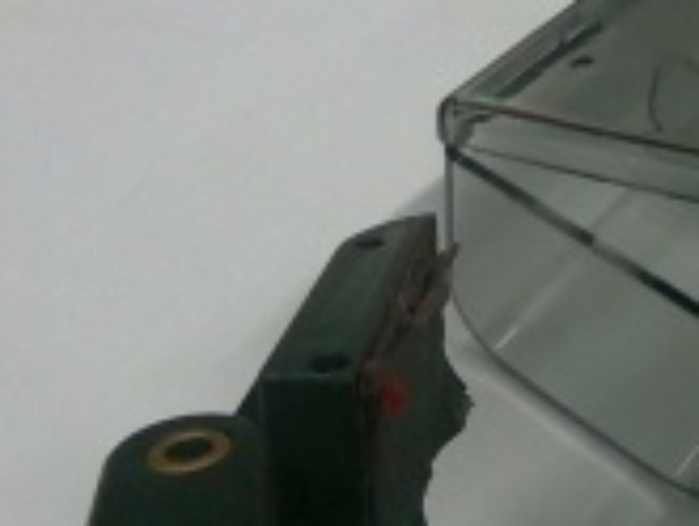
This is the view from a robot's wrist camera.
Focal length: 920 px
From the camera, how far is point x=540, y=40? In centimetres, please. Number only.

13.9

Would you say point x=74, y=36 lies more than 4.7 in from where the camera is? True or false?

True

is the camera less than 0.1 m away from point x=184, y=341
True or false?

False

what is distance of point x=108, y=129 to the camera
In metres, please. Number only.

0.200

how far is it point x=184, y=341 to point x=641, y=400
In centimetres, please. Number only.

7.9

